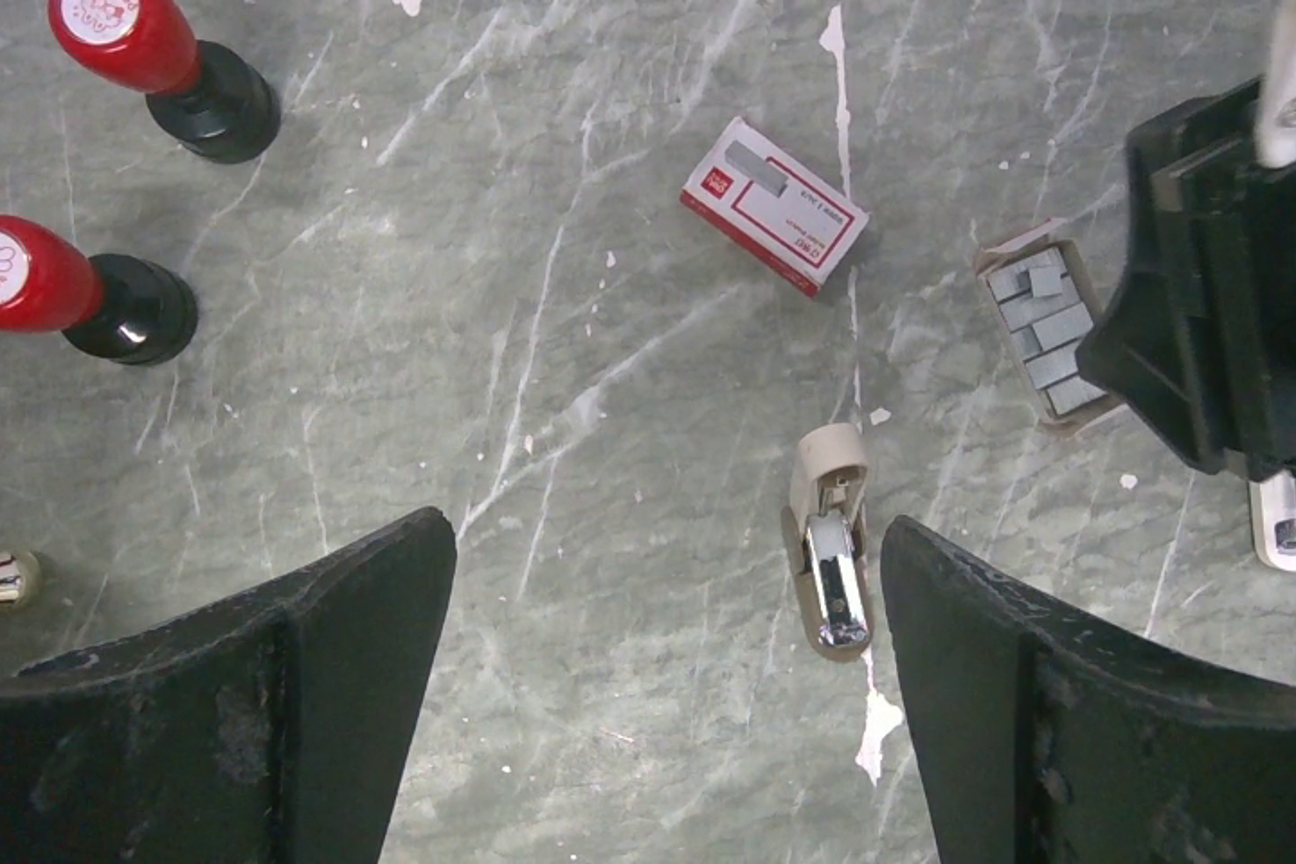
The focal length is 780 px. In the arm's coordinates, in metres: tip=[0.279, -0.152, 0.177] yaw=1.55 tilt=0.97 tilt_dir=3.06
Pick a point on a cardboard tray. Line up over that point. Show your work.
Cardboard tray: at (1012, 252)
Where the gripper would land: (646, 513)
Offset right in the picture ≈ 0.155 m
Offset up in the picture ≈ 0.112 m
Picture right, in the arm's axes = (cos(yaw), sin(yaw)) = (cos(1.55), sin(1.55)) = (0.021, 1.000)
Picture up, in the arm's axes = (-sin(yaw), cos(yaw)) = (-1.000, 0.021)
Move = offset right × picture right + offset up × picture up = 0.155 × (0.021, 1.000) + 0.112 × (-1.000, 0.021) = (-0.109, 0.157) m
New position = tip + move = (0.279, -0.152) + (-0.109, 0.157) = (0.170, 0.005) m
Length of the move = √((-0.109)² + 0.157²) = 0.191 m
Lined up before moving (within 0.02 m)? 0.191 ≥ 0.02, so no
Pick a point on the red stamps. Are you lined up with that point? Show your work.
Red stamps: at (27, 278)
Where the gripper would land: (646, 513)
Offset right in the picture ≈ -0.191 m
Offset up in the picture ≈ 0.071 m
Picture right, in the arm's axes = (cos(yaw), sin(yaw)) = (cos(1.55), sin(1.55)) = (0.021, 1.000)
Picture up, in the arm's axes = (-sin(yaw), cos(yaw)) = (-1.000, 0.021)
Move = offset right × picture right + offset up × picture up = -0.191 × (0.021, 1.000) + 0.071 × (-1.000, 0.021) = (-0.075, -0.190) m
New position = tip + move = (0.279, -0.152) + (-0.075, -0.190) = (0.204, -0.342) m
Length of the move = √((-0.075)² + (-0.190)²) = 0.204 m
Lined up (within 0.02 m)? 0.204 ≥ 0.02, so no
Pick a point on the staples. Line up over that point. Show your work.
Staples: at (1048, 324)
Where the gripper would land: (646, 513)
Offset right in the picture ≈ 0.170 m
Offset up in the picture ≈ 0.081 m
Picture right, in the arm's axes = (cos(yaw), sin(yaw)) = (cos(1.55), sin(1.55)) = (0.021, 1.000)
Picture up, in the arm's axes = (-sin(yaw), cos(yaw)) = (-1.000, 0.021)
Move = offset right × picture right + offset up × picture up = 0.170 × (0.021, 1.000) + 0.081 × (-1.000, 0.021) = (-0.077, 0.172) m
New position = tip + move = (0.279, -0.152) + (-0.077, 0.172) = (0.202, 0.020) m
Length of the move = √((-0.077)² + 0.172²) = 0.188 m
Lined up before moving (within 0.02 m)? 0.188 ≥ 0.02, so no
